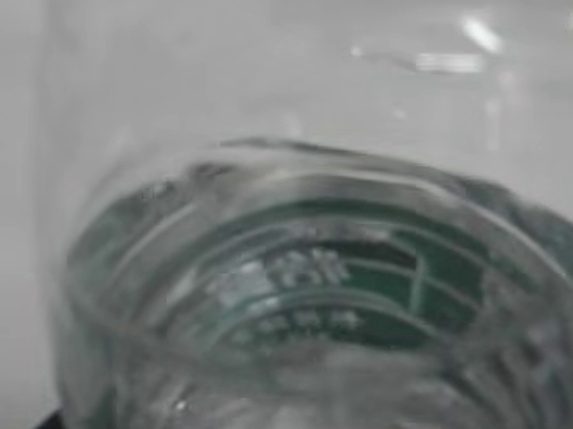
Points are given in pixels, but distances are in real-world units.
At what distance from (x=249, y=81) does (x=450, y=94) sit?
88mm

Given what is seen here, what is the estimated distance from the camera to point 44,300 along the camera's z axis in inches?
8.54

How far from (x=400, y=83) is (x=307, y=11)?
0.079 m

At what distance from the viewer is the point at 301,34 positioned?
1.214 ft

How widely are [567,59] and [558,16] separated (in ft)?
0.169

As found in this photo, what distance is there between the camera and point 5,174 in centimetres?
27.4

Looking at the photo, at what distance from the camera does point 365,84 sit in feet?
1.097

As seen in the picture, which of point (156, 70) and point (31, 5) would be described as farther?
point (31, 5)

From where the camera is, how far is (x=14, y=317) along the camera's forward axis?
21.0cm

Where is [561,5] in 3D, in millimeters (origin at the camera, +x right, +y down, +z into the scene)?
(151, -115, 411)

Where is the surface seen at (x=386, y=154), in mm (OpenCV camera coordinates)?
(38, -23, 290)

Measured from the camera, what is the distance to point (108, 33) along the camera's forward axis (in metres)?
0.359

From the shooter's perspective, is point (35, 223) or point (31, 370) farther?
point (35, 223)

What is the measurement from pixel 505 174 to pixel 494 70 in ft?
0.288

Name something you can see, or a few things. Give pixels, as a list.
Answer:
- bottle (363, 291)

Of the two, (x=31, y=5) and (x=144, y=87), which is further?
(x=31, y=5)

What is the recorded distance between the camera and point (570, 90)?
33.5 centimetres

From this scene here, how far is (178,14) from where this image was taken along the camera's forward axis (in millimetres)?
375
